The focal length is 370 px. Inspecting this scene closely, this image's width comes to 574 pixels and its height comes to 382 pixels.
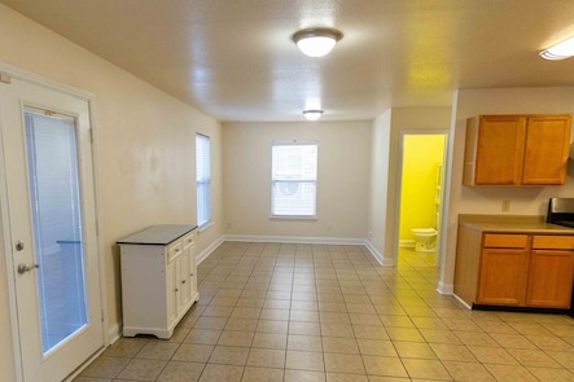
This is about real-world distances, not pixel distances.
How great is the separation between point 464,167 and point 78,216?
163 inches

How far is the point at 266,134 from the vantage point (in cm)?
767

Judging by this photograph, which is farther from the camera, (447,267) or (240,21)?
(447,267)

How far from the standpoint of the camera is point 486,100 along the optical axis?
453 centimetres

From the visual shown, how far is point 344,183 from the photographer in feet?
25.1

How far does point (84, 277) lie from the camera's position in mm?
2803

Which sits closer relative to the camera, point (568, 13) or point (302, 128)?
point (568, 13)

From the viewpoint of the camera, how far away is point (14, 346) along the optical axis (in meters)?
2.03

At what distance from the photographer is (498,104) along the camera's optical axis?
451 cm

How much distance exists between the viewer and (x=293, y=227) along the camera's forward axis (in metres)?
7.80

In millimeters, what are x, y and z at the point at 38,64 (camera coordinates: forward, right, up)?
(2365, -1599, 810)

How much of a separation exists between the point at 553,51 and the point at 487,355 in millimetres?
2431

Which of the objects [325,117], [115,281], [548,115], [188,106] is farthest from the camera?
[325,117]

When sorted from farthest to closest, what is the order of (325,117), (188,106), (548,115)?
(325,117) > (188,106) > (548,115)

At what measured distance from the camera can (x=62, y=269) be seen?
8.40 ft

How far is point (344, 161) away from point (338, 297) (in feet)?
12.0

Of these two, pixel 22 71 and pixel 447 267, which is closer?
pixel 22 71

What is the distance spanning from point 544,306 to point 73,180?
186 inches

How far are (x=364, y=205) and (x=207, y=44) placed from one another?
5.47 metres

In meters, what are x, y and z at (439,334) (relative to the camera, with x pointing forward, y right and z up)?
(3.54, 1.43, -1.36)

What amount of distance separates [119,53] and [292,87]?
191cm

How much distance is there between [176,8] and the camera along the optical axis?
221 cm

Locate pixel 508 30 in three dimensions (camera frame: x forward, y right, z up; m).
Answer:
(2.69, 1.44, 1.04)
